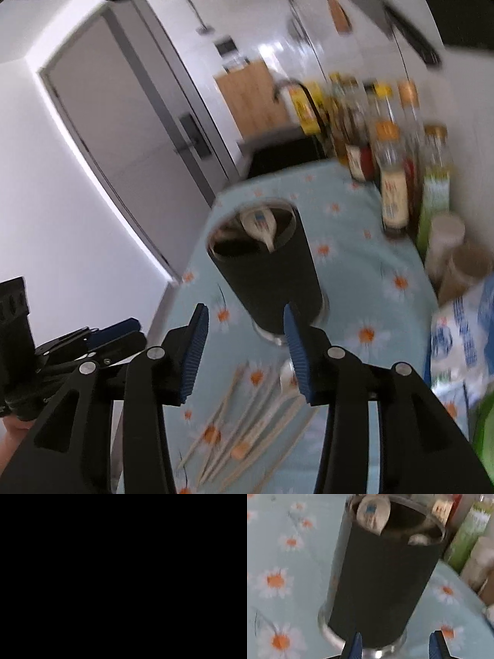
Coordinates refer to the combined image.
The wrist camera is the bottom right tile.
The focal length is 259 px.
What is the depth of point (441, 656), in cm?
10.0
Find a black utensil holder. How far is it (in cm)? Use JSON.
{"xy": [388, 580], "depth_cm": 23.3}
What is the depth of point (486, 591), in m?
0.448
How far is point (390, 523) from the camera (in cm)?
29.9
